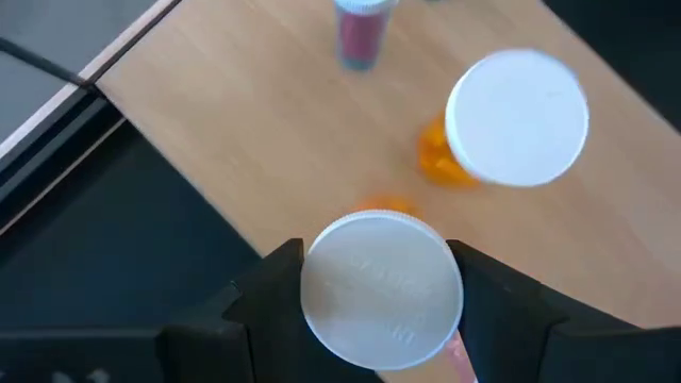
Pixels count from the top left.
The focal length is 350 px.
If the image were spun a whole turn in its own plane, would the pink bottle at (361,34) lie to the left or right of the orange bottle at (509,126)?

left

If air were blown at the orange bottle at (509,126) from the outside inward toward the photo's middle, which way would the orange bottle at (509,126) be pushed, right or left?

left

